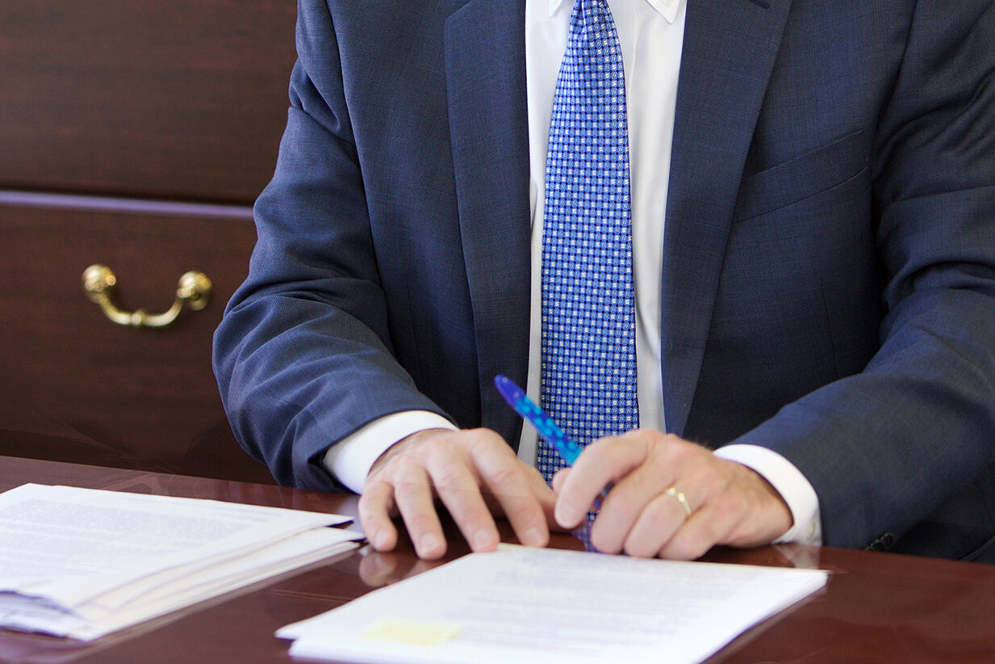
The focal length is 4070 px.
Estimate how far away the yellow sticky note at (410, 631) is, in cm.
212.5
